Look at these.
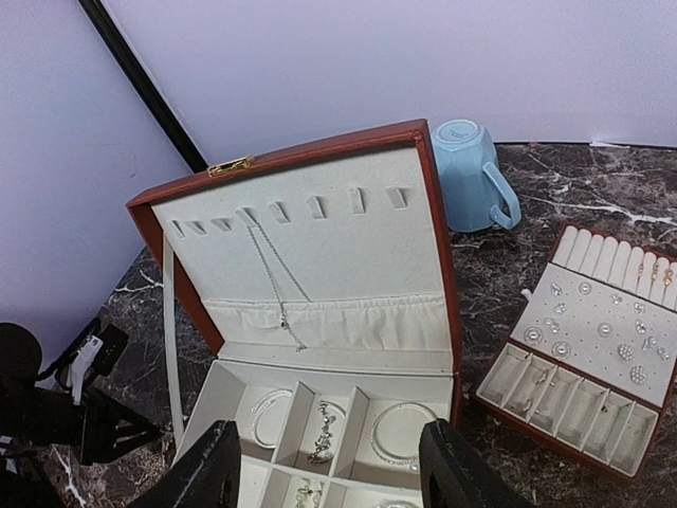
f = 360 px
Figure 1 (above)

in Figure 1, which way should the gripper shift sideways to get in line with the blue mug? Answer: Right
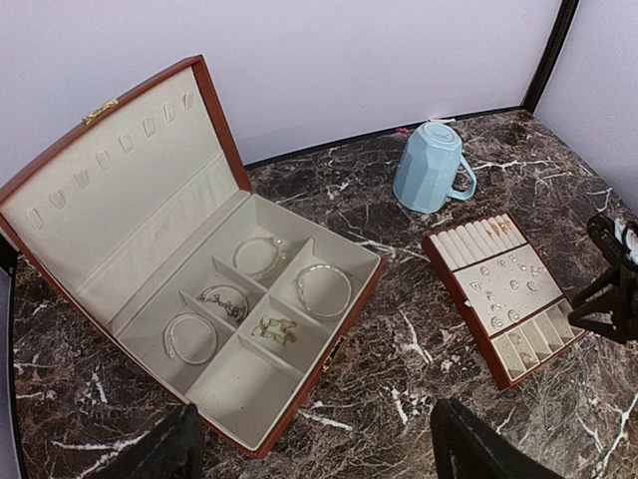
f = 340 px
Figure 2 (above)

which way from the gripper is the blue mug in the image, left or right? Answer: Right
